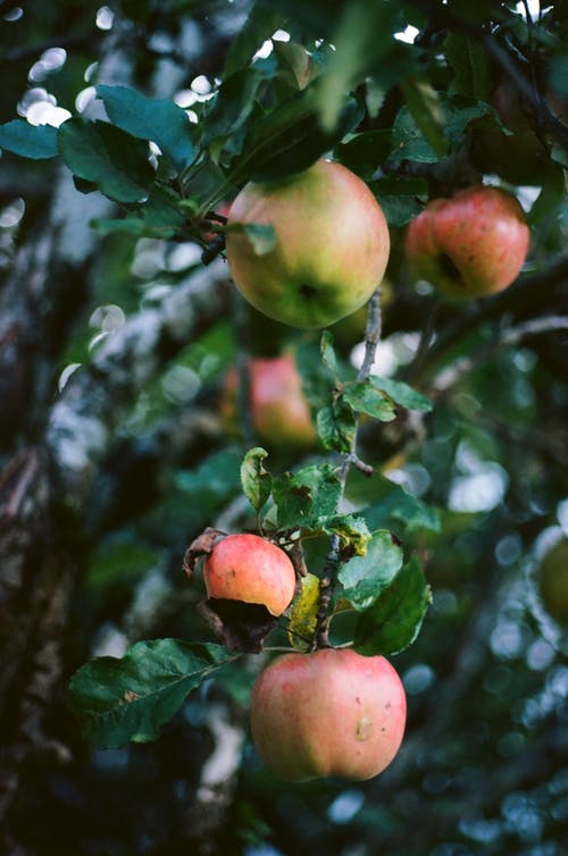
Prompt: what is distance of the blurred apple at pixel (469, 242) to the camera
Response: Estimated at 66 cm.

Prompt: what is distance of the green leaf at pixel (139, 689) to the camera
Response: Estimated at 55 cm.

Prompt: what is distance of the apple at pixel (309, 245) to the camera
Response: Estimated at 54 cm.

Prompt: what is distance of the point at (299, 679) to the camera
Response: Estimated at 54 cm.

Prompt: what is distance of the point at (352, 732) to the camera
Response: Estimated at 54 cm.

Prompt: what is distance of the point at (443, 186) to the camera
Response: Estimated at 68 cm.

